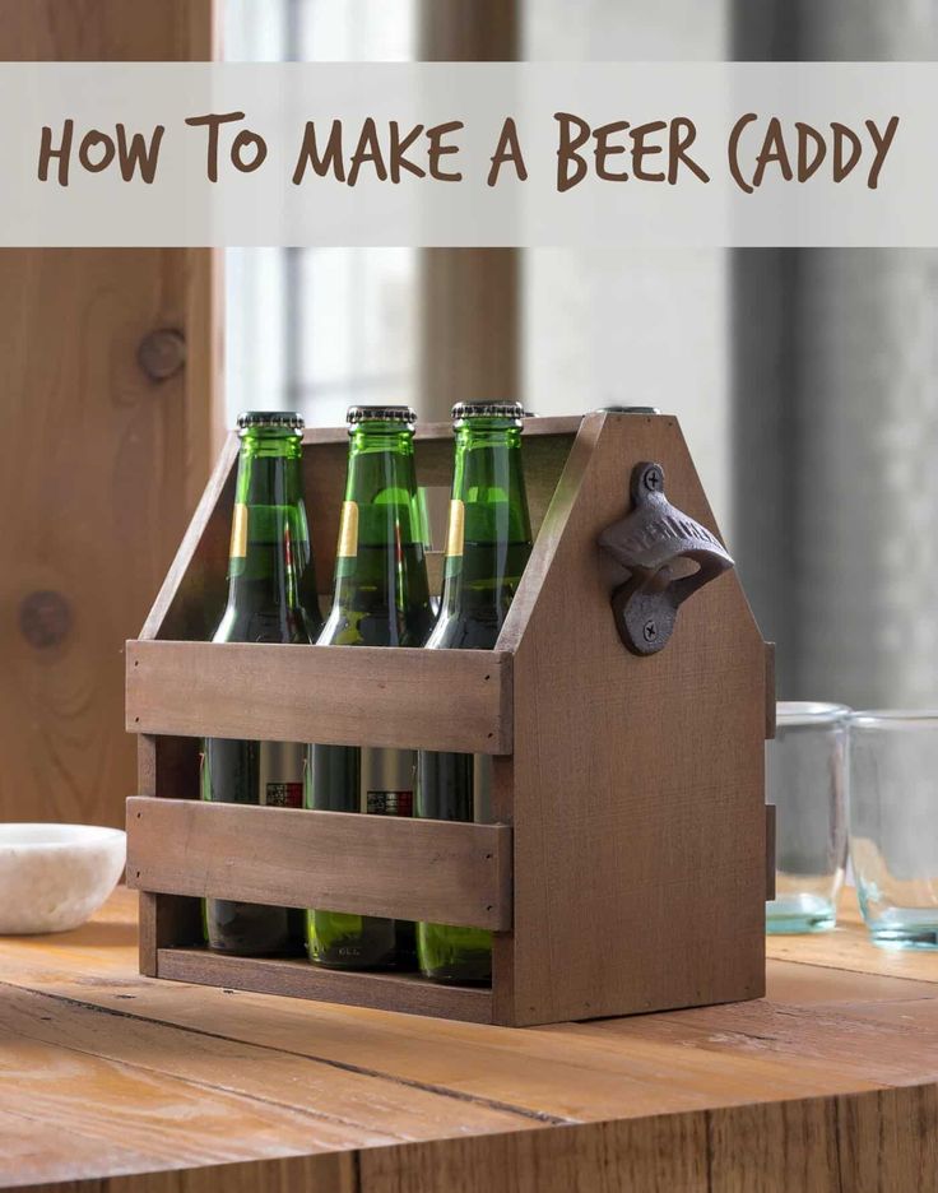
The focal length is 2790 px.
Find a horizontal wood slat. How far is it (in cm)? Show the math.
Position in the image: (323, 858)
Endpoints: (128, 839), (510, 881)
Apparent size = √((510 - 128)² + (881 - 839)²) = 384 px
True size ≈ 15.4 cm
Distance from the camera = focal length · true size / apparent size = 2790 · 15.4 / 384 = 111.9 cm
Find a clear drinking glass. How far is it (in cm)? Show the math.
Position in the image: (807, 815)
Endpoints: (804, 929), (809, 705)
Apparent size = √((809 - 804)² + (929 - 705)²) = 224 px
True size ≈ 10.7 cm
Distance from the camera = focal length · true size / apparent size = 2790 · 10.7 / 224 = 133.3 cm
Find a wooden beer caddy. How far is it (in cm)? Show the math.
Position in the image: (555, 729)
Endpoints: (142, 755), (758, 770)
Apparent size = √((758 - 142)² + (770 - 755)²) = 616 px
True size ≈ 24.6 cm
Distance from the camera = focal length · true size / apparent size = 2790 · 24.6 / 616 = 111.4 cm
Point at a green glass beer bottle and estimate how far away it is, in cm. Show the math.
Position in the image: (472, 626)
Endpoints: (446, 978), (492, 407)
Apparent size = √((492 - 446)² + (978 - 407)²) = 573 px
True size ≈ 22.7 cm
Distance from the camera = focal length · true size / apparent size = 2790 · 22.7 / 573 = 110.5 cm
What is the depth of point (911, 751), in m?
1.258
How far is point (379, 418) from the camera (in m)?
1.127
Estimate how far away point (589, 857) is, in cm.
108.6
